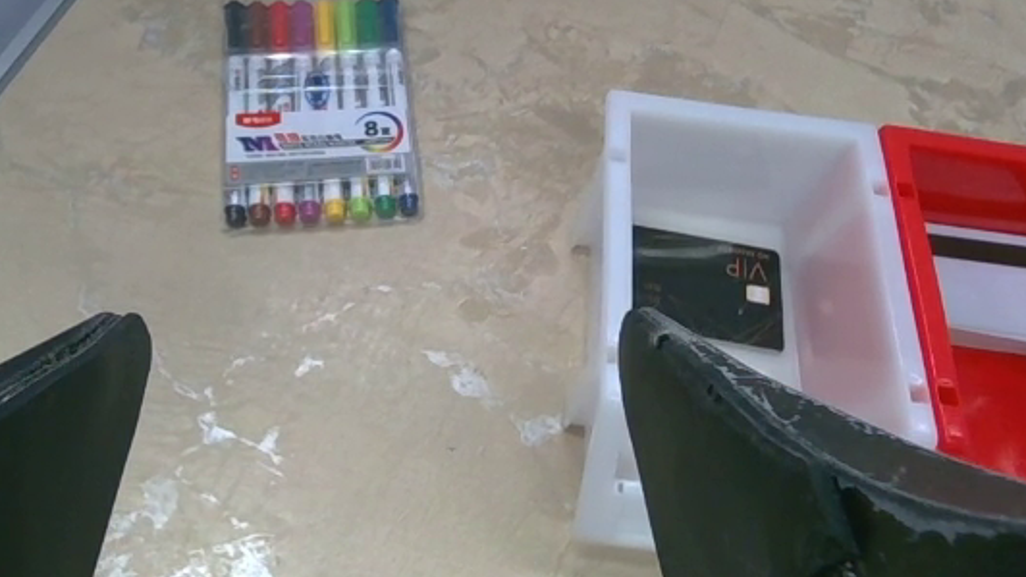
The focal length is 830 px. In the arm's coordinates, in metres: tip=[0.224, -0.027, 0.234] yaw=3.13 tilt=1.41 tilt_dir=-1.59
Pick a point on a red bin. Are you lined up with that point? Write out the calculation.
Red bin: at (1011, 161)
Spot straight below the gripper: (379, 556)
Gap right in the image ≈ 0.271 m
Gap up in the image ≈ 0.149 m
Image right, in the arm's axes = (cos(yaw), sin(yaw)) = (cos(3.13), sin(3.13)) = (-1.000, 0.012)
Image up, in the arm's axes = (-sin(yaw), cos(yaw)) = (-0.012, -1.000)
Move = gap right * image right + gap up * image up = 0.271 * (-1.000, 0.012) + 0.149 * (-0.012, -1.000) = (-0.273, -0.146) m
Target = tip + move = (0.224, -0.027) + (-0.273, -0.146) = (-0.049, -0.173) m
Length of the move = sqrt((-0.273)^2 + (-0.146)^2) = 0.310 m
Lined up (within 0.02 m)? 0.310 >= 0.02, so no
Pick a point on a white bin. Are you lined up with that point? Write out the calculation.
White bin: at (731, 112)
Spot straight below the gripper: (379, 556)
Gap right in the image ≈ 0.148 m
Gap up in the image ≈ 0.168 m
Image right, in the arm's axes = (cos(yaw), sin(yaw)) = (cos(3.13), sin(3.13)) = (-1.000, 0.012)
Image up, in the arm's axes = (-sin(yaw), cos(yaw)) = (-0.012, -1.000)
Move = gap right * image right + gap up * image up = 0.148 * (-1.000, 0.012) + 0.168 * (-0.012, -1.000) = (-0.150, -0.166) m
Target = tip + move = (0.224, -0.027) + (-0.150, -0.166) = (0.074, -0.193) m
Length of the move = sqrt((-0.150)^2 + (-0.166)^2) = 0.224 m
Lined up (within 0.02 m)? 0.224 >= 0.02, so no
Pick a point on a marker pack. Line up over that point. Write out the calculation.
Marker pack: at (315, 116)
Spot straight below the gripper: (379, 556)
Gap right in the image ≈ -0.039 m
Gap up in the image ≈ 0.209 m
Image right, in the arm's axes = (cos(yaw), sin(yaw)) = (cos(3.13), sin(3.13)) = (-1.000, 0.012)
Image up, in the arm's axes = (-sin(yaw), cos(yaw)) = (-0.012, -1.000)
Move = gap right * image right + gap up * image up = -0.039 * (-1.000, 0.012) + 0.209 * (-0.012, -1.000) = (0.036, -0.209) m
Target = tip + move = (0.224, -0.027) + (0.036, -0.209) = (0.260, -0.236) m
Length of the move = sqrt(0.036^2 + (-0.209)^2) = 0.212 m
Already lined up (within 0.02 m)? 0.212 >= 0.02, so no
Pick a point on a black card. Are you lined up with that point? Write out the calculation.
Black card: at (708, 284)
Spot straight below the gripper: (379, 556)
Gap right in the image ≈ 0.154 m
Gap up in the image ≈ 0.122 m
Image right, in the arm's axes = (cos(yaw), sin(yaw)) = (cos(3.13), sin(3.13)) = (-1.000, 0.012)
Image up, in the arm's axes = (-sin(yaw), cos(yaw)) = (-0.012, -1.000)
Move = gap right * image right + gap up * image up = 0.154 * (-1.000, 0.012) + 0.122 * (-0.012, -1.000) = (-0.155, -0.120) m
Target = tip + move = (0.224, -0.027) + (-0.155, -0.120) = (0.069, -0.147) m
Length of the move = sqrt((-0.155)^2 + (-0.120)^2) = 0.196 m
Lined up (within 0.02 m)? 0.196 >= 0.02, so no
